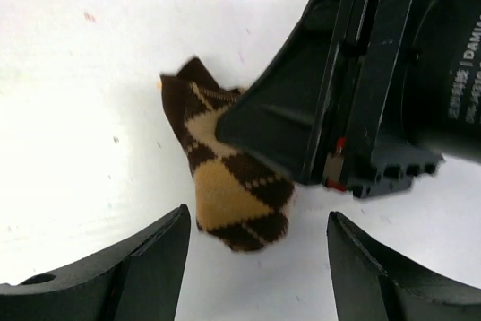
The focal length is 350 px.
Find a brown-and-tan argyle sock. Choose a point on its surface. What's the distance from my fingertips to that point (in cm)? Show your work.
Where the fingertips would meet: pixel (258, 218), depth ≈ 14.9 cm
Brown-and-tan argyle sock: pixel (243, 198), depth ≈ 18.0 cm
Ahead = object depth - fingertip depth = 18.0 - 14.9 = 3.1 cm
Right of the fingertips ≈ -0.9 cm
Down from the fingertips ≈ -0.6 cm
Straight-line distance = √(ahead² + right² + down²) = √(3.1² + (-0.9)² + (-0.6)²) = 3.3 cm
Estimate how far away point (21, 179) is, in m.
0.199
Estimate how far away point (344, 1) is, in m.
0.117
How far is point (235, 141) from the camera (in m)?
0.177
